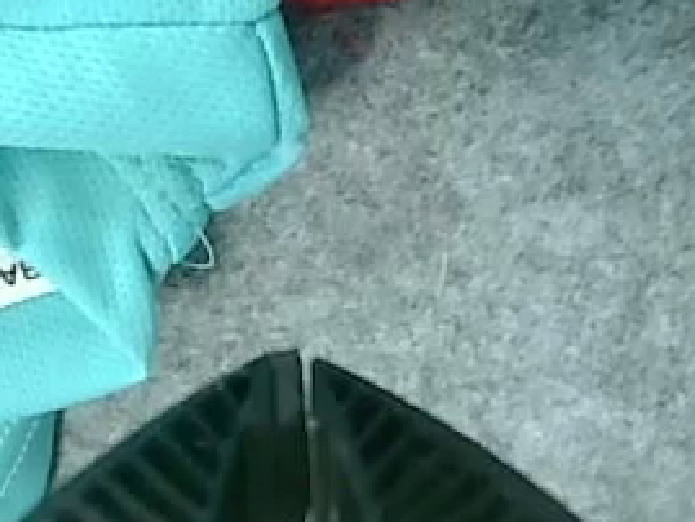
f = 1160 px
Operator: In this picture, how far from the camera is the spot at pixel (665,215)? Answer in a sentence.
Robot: From where the picture was taken, the spot at pixel (665,215) is about 0.176 meters away.
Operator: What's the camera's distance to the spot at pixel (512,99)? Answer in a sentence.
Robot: Relative to the camera, the spot at pixel (512,99) sits at a depth of 0.175 meters.
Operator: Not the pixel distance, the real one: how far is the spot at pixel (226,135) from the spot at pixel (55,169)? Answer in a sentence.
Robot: The 3D distance between the spot at pixel (226,135) and the spot at pixel (55,169) comes to 0.031 meters.
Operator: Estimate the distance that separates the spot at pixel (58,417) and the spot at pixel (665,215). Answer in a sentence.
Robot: A string stretched from the spot at pixel (58,417) to the spot at pixel (665,215) would measure 0.111 meters.
